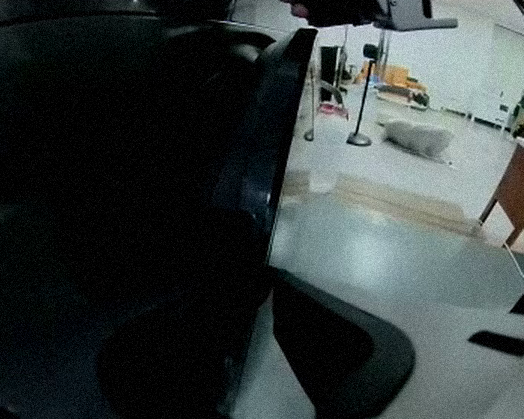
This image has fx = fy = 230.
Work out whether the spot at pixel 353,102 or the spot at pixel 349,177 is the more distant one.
the spot at pixel 353,102
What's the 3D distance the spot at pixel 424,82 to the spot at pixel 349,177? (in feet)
18.6 ft
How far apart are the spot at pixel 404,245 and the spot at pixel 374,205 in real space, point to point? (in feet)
1.2 ft
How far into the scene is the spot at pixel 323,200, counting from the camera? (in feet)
4.5 ft
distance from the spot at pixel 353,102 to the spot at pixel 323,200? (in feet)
12.2 ft
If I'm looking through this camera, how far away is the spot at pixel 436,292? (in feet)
3.0 ft
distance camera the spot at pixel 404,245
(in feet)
3.9 ft
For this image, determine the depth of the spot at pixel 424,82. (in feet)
15.6 ft
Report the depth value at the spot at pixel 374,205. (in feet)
4.8 ft
